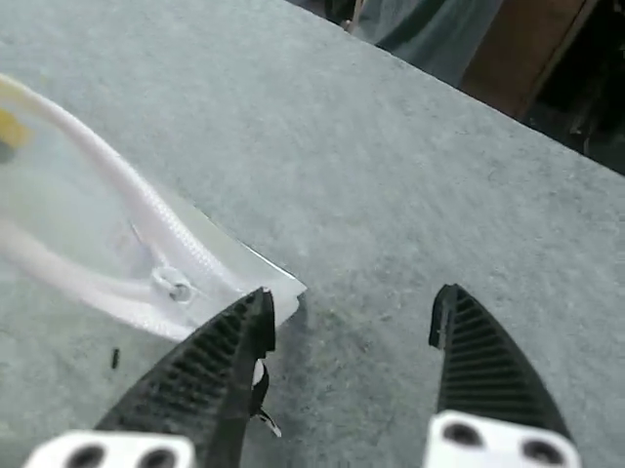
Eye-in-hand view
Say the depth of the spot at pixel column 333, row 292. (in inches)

Around 12.2 in

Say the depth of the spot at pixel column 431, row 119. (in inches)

Around 16.1 in

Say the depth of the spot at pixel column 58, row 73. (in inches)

Around 15.1 in

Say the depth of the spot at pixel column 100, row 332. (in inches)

Around 10.8 in

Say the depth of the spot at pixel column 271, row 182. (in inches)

Around 13.8 in

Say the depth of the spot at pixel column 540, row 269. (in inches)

Around 13.4 in

